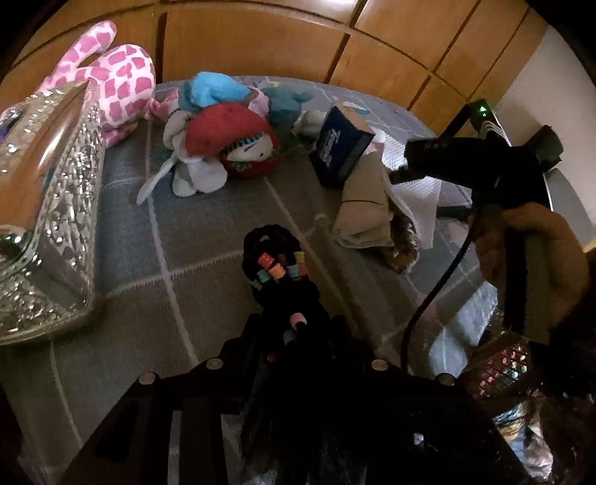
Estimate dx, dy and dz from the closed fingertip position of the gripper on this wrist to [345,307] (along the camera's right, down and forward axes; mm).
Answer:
(36, -1, 28)

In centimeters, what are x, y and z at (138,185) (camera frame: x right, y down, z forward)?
(-13.3, -6.3, 15.2)

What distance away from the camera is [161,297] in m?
0.124

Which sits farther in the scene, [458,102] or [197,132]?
[458,102]

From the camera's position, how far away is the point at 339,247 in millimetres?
182

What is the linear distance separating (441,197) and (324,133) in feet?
0.738

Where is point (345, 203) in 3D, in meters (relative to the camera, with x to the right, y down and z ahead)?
(0.044, -0.050, 0.195)

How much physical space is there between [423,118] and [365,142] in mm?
775

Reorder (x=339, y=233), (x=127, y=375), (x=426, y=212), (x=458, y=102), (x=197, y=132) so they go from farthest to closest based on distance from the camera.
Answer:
(x=458, y=102)
(x=426, y=212)
(x=339, y=233)
(x=197, y=132)
(x=127, y=375)

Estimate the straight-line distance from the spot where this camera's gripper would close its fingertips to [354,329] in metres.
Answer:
0.048

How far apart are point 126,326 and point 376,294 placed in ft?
0.589

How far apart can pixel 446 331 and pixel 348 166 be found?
181 mm

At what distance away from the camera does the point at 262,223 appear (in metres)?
0.171

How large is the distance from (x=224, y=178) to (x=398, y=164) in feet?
0.627

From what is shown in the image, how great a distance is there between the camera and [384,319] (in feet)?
0.533

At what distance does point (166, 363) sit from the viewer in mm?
107

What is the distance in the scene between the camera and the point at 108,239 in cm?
12.5

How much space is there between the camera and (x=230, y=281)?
0.469 ft

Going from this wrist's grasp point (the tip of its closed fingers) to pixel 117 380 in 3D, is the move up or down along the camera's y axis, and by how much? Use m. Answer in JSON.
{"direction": "down", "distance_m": 0.036}

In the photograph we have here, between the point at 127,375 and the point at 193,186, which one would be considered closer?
the point at 127,375

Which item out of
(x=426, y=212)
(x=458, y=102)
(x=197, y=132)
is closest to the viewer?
(x=197, y=132)

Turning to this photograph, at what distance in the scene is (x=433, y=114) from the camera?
0.640m

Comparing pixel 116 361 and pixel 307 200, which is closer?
pixel 116 361

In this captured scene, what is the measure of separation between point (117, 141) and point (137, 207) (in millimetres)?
104

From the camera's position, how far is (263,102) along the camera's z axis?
15.3 centimetres

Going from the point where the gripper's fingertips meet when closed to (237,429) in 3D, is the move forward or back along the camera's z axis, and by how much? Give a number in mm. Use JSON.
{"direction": "back", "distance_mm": 30}

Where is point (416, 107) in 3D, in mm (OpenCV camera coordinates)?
(421, -534, 585)
